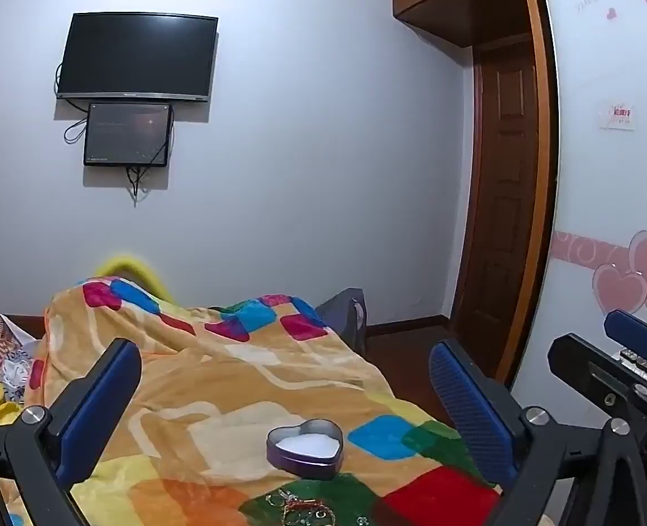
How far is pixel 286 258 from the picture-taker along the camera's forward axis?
1817 mm

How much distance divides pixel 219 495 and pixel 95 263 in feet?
4.76

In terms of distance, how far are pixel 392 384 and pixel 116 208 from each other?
1.61m

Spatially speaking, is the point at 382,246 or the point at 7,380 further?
the point at 382,246

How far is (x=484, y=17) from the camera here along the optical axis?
1497 mm

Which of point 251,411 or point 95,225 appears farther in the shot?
point 95,225

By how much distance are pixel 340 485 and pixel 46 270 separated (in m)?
1.63

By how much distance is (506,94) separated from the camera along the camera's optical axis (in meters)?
1.82

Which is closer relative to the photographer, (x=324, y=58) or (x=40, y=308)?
(x=40, y=308)

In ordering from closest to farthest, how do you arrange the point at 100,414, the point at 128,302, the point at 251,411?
the point at 100,414, the point at 251,411, the point at 128,302

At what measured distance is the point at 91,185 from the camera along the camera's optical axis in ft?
4.24

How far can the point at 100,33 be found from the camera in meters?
1.05

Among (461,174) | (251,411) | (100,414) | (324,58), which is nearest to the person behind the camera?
(100,414)

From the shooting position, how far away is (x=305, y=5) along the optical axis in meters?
1.51

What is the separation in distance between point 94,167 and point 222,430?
1398mm

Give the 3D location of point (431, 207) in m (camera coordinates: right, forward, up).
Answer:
(0.718, 2.195, 0.357)

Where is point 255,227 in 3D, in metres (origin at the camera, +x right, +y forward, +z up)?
(-0.340, 1.699, 0.178)

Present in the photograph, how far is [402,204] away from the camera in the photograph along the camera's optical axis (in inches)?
81.98

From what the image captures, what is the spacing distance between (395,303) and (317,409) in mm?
1796

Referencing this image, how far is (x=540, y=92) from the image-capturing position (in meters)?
1.02

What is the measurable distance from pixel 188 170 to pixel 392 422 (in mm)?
1409

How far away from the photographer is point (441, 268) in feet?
7.79

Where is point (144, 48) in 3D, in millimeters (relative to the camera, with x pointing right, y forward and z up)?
(-781, 1171, 962)
